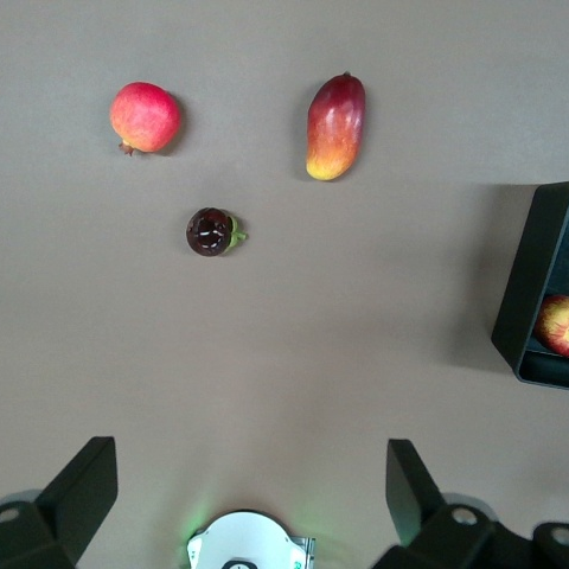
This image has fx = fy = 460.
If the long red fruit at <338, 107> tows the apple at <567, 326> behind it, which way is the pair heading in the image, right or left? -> left
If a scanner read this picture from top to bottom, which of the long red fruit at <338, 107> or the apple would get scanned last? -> the apple
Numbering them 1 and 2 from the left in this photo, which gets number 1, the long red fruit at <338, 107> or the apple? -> the long red fruit
